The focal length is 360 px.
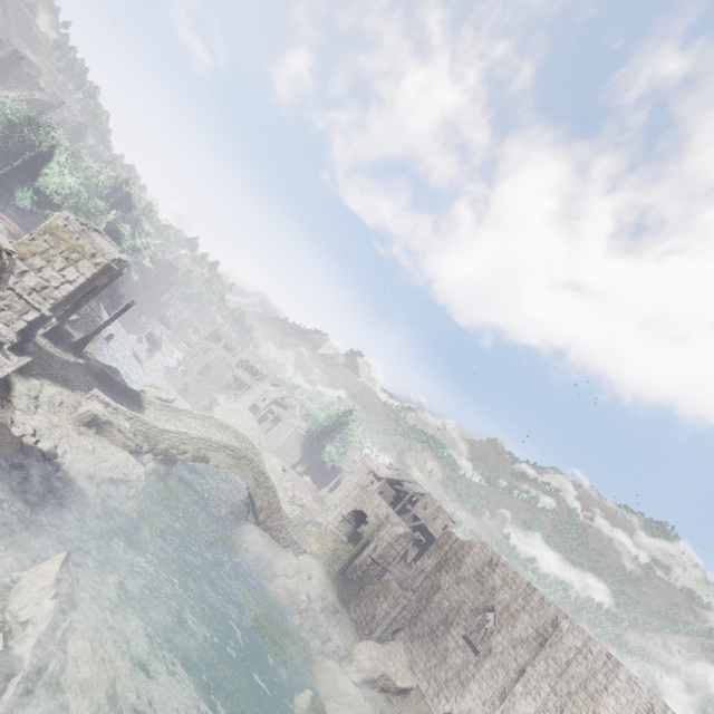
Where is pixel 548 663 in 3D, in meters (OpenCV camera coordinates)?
(10.70, 17.13, 19.97)

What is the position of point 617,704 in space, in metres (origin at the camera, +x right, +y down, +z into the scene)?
(12.91, 17.22, 17.69)

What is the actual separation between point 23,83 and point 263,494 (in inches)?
2161

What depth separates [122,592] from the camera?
1382 cm

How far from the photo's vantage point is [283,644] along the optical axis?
62.8 ft

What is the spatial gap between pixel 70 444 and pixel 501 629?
86.8 ft

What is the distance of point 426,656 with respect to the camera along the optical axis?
23.9 metres

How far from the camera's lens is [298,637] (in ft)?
67.3

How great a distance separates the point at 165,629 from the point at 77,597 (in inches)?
170

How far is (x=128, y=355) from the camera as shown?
41.9 m

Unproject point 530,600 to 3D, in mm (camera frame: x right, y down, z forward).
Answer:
(11055, 15534, 22750)

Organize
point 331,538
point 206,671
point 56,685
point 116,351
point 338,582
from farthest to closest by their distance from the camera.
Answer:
1. point 116,351
2. point 331,538
3. point 338,582
4. point 206,671
5. point 56,685

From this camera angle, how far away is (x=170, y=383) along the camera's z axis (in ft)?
171

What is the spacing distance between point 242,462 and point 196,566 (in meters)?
6.61

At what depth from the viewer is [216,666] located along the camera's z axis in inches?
587

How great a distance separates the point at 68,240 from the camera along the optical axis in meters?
15.9

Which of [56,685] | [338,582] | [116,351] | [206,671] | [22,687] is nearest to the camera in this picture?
[22,687]

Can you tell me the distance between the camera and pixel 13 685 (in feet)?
26.8

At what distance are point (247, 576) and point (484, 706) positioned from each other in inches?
601

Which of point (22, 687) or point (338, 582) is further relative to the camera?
point (338, 582)

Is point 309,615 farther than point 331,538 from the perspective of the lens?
No

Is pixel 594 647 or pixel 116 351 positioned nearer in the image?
pixel 594 647

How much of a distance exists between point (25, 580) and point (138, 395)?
15.0m
